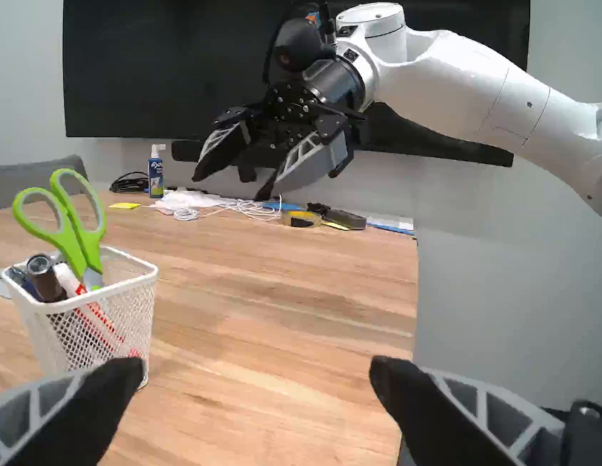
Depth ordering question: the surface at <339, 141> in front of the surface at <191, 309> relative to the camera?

Yes

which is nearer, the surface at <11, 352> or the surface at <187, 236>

The surface at <11, 352>

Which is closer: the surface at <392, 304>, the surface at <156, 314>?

The surface at <156, 314>

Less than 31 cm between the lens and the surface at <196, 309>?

No

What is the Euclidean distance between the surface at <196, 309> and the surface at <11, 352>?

21.4 cm

